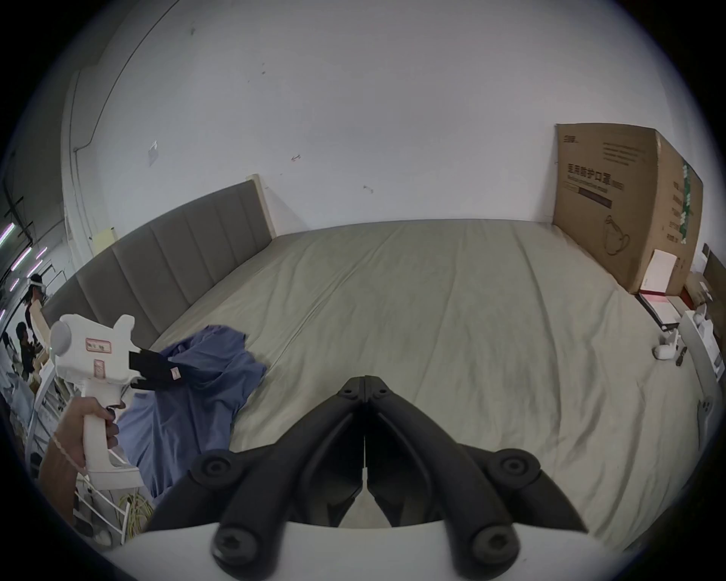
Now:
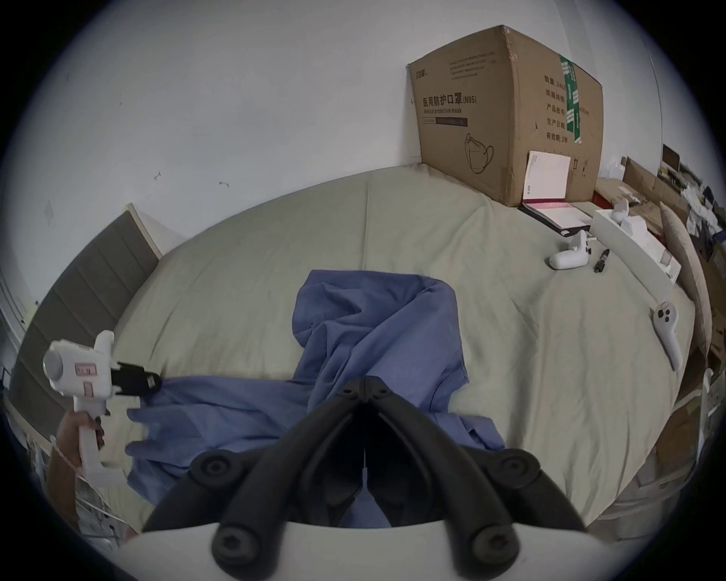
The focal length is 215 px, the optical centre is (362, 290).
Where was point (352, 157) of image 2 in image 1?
[497, 202]
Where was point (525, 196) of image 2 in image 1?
[642, 287]
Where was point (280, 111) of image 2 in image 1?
[440, 136]
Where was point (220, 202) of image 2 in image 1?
[357, 206]
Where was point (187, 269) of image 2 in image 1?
[327, 264]
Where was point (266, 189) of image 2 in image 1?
[409, 208]
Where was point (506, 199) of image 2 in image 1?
[629, 286]
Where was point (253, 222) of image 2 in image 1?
[403, 239]
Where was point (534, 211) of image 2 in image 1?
[646, 302]
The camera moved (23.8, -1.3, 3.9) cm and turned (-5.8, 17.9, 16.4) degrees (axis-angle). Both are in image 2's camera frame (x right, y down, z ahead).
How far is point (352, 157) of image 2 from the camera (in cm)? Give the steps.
Same point in image 1: (497, 202)
Lens distortion: too large to triangulate
Depth ≈ 82.1 cm
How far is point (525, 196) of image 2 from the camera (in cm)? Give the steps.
Same point in image 1: (642, 287)
Lens distortion: too large to triangulate
Depth ≈ 42.5 cm
